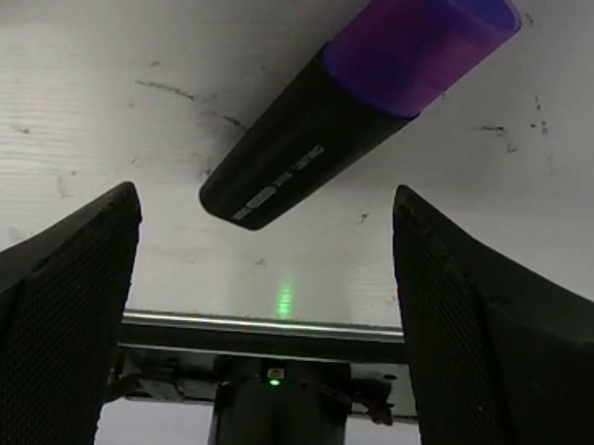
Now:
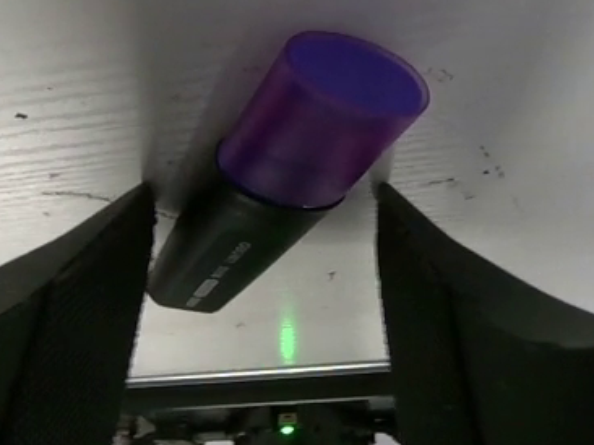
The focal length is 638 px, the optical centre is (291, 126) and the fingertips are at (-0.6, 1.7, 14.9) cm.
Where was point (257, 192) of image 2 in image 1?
[352, 89]
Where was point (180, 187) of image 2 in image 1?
[263, 96]
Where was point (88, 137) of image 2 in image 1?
[201, 28]
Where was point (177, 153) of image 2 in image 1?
[273, 58]
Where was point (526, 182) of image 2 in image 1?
[566, 147]
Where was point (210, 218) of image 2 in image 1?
[295, 117]
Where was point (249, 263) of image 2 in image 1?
[310, 175]
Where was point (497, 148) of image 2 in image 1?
[549, 104]
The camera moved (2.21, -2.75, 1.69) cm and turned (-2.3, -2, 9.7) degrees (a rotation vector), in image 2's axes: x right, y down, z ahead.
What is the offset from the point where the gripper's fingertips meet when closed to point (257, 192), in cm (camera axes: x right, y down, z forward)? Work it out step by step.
Match in image 1: (352, 89)
Lens distortion: small
With the camera's turn undone = (352, 89) rotated by (2.3, 2, -9.7) degrees = (365, 51)
Parallax in y = 51 − 192 = -141 px
Pixels from centre = 51 − 126 = -75 px
Depth = (focal length × move down − pixels from centre × move ahead) ÷ parallax = (638 × (-2.75) − (-75) × 1.69) ÷ (-141) = (-1754.5 − (-126.75)) ÷ (-141) = -1627.75 ÷ (-141) = 11.5 cm
Right of the camera = (x − centre x) × depth ÷ focal length = (257 − 291) × 11.5 ÷ 638 = -0.6 cm
Down from the camera = (y − centre y) × depth ÷ focal length = (192 − 126) × 11.5 ÷ 638 = 1.2 cm
Offset = (right, down, depth) − fingertips = (-0.6, 1.2, 11.5) − (-0.6, 1.7, 14.9) = (0.0, -0.5, -3.4) cm
Between the fingers? no
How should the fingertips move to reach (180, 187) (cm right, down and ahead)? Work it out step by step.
Match in image 1: (263, 96)
Lens distortion: small
With the camera's turn undone = (263, 96) rotated by (2.3, 2, -9.7) degrees = (278, 74)
Parallax in y = 74 − 187 = -113 px
Pixels from centre = 74 − 126 = -52 px
Depth = (focal length × move down − pixels from centre × move ahead) ÷ parallax = (638 × (-2.75) − (-52) × 1.69) ÷ (-113) = (-1754.5 − (-87.88)) ÷ (-113) = -1666.62 ÷ (-113) = 14.7 cm
Right of the camera = (x − centre x) × depth ÷ focal length = (180 − 291) × 14.7 ÷ 638 = -2.6 cm
Down from the camera = (y − centre y) × depth ÷ focal length = (187 − 126) × 14.7 ÷ 638 = 1.4 cm
Offset = (right, down, depth) − fingertips = (-2.6, 1.4, 14.7) − (-0.6, 1.7, 14.9) = (-2.0, -0.3, -0.2) cm
Between the fingers? yes
